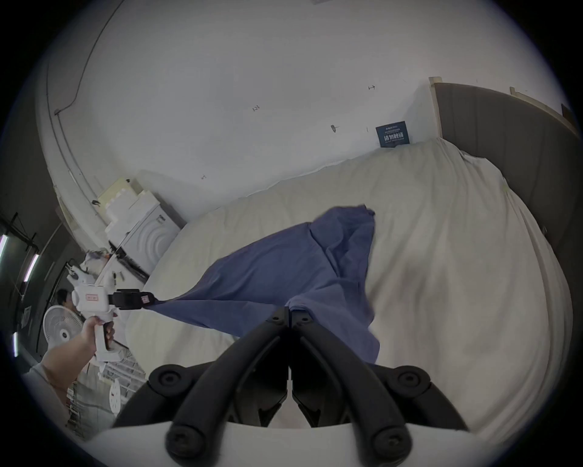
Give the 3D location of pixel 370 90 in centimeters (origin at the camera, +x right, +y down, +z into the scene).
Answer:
(39.3, -71.2, 60.4)

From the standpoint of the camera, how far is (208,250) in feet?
2.560

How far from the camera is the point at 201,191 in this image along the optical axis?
125.8cm

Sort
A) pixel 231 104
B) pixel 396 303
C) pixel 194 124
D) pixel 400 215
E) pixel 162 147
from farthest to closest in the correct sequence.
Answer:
pixel 162 147, pixel 194 124, pixel 231 104, pixel 400 215, pixel 396 303

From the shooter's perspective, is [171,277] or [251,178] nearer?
[171,277]

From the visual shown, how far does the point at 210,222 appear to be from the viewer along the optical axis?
3.449 ft

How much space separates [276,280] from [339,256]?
17.5 cm

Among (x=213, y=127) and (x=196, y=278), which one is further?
(x=213, y=127)

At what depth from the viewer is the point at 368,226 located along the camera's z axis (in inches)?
16.21

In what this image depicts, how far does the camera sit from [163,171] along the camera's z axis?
1.174m

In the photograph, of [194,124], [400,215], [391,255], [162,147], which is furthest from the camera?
[162,147]

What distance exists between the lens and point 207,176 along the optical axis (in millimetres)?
1149

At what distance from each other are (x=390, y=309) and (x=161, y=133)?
1616 millimetres

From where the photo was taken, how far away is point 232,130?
0.883 meters

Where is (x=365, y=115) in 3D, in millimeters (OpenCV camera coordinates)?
(383, -612, 703)

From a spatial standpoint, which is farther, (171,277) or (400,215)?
(171,277)

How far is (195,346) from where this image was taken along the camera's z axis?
400 mm

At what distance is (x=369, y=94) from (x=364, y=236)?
0.768m

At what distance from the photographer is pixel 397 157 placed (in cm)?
61.7

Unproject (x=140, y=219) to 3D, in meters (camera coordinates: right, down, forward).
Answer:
(-1.324, -0.129, 1.122)

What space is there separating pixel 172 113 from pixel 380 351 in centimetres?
153.3

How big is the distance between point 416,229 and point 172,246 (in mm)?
1495

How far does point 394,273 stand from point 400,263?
0.090ft
